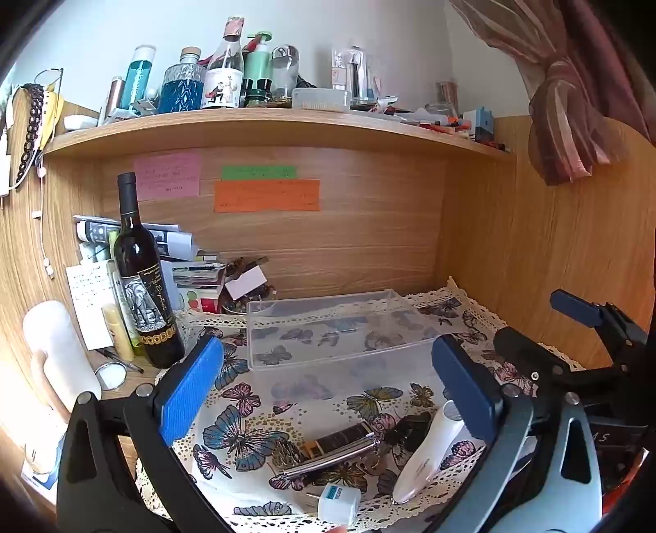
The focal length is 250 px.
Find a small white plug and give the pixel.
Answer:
[338, 500]

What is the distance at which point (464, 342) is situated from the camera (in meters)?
0.395

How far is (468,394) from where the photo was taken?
68 millimetres

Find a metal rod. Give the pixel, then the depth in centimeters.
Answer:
[328, 457], 19.5 centimeters

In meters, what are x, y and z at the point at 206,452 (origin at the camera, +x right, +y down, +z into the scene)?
(-0.127, 0.195, 0.184)

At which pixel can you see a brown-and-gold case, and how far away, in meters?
(340, 439), 0.222 meters

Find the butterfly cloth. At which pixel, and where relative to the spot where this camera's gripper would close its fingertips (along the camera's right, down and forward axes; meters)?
[246, 410], offset (-0.099, 0.142, 0.127)

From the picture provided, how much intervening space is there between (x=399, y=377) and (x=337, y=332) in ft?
0.498

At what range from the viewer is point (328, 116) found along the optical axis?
0.243 meters

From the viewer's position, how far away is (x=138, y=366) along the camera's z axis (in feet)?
0.956

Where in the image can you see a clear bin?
[328,328]

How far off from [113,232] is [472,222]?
2.170 ft

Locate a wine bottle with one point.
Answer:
(144, 287)

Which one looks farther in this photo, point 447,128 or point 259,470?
point 447,128

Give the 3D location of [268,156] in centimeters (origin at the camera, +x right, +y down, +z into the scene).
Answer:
(-11.1, -20.3, 43.2)

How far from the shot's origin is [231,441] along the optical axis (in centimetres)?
21.1

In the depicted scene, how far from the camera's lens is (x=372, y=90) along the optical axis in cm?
40.7

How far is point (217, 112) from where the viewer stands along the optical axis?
210mm

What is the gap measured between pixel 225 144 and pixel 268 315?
0.309 meters

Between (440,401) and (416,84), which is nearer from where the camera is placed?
(440,401)

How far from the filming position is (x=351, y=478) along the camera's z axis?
0.180 metres

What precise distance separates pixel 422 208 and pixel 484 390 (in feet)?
1.821

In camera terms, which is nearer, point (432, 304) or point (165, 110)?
point (165, 110)
